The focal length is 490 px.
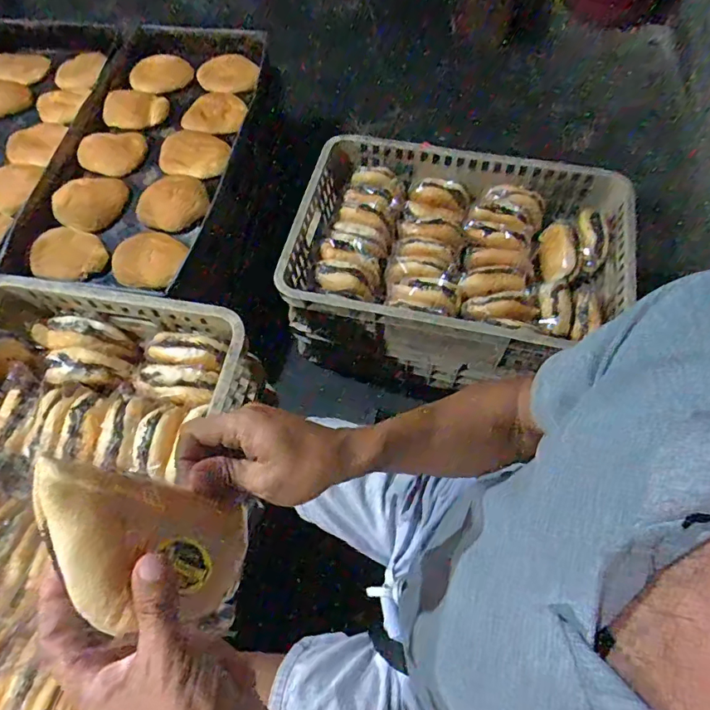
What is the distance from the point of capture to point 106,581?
10.47 inches

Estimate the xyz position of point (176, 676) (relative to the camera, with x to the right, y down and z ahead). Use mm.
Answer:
(-93, 167, 253)

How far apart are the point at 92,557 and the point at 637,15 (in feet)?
2.418

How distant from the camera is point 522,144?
0.965 meters

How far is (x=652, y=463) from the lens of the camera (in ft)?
0.800

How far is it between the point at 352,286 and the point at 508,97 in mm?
412

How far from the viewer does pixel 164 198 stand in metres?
1.004

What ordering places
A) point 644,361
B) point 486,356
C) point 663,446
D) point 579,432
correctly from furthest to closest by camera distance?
1. point 486,356
2. point 579,432
3. point 644,361
4. point 663,446

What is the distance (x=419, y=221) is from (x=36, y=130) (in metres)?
0.969

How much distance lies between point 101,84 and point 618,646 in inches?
57.74

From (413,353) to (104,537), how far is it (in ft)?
2.326

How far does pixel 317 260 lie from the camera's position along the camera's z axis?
3.106 ft

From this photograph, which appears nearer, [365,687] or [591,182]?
[365,687]

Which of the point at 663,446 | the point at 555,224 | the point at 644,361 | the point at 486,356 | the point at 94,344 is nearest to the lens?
the point at 663,446

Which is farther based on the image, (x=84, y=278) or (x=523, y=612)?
(x=84, y=278)

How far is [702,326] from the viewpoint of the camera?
0.845 ft

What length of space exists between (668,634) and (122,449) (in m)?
0.635

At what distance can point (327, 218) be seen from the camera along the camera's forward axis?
102.5 centimetres

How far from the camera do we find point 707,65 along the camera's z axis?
2.269 feet

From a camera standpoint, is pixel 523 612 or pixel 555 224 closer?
pixel 523 612

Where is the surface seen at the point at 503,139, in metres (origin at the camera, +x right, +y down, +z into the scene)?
(0.290, -0.422, 0.957)

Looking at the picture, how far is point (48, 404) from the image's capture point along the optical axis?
0.706 m

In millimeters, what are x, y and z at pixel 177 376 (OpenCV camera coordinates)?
(-253, 31, 697)
